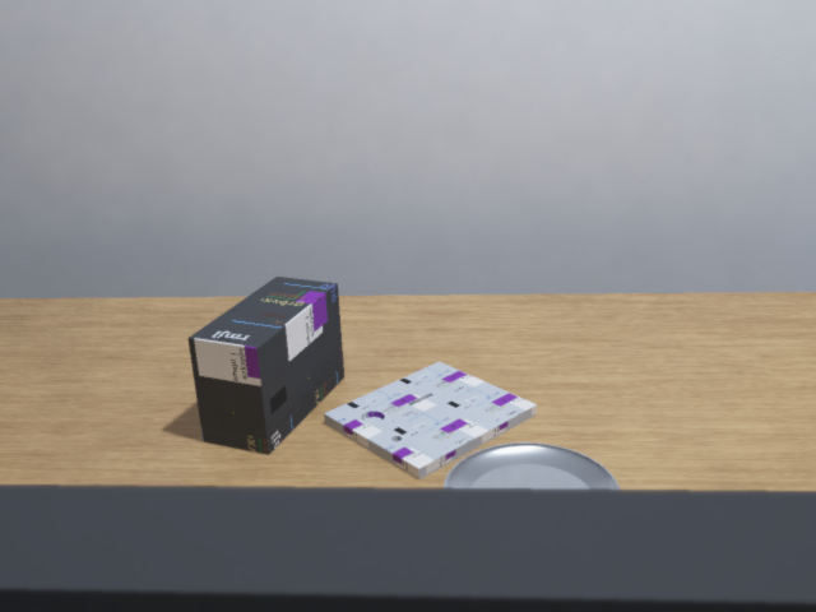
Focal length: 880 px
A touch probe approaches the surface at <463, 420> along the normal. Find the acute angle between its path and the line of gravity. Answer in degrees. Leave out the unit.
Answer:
0
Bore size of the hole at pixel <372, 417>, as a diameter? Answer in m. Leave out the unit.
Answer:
0.022
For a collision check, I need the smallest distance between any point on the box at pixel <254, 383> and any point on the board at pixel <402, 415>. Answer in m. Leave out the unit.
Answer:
0.021
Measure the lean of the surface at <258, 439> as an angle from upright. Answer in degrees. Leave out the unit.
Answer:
0
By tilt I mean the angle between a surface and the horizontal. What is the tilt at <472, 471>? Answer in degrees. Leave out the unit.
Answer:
21
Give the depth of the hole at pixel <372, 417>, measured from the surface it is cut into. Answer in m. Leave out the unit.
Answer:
0.006
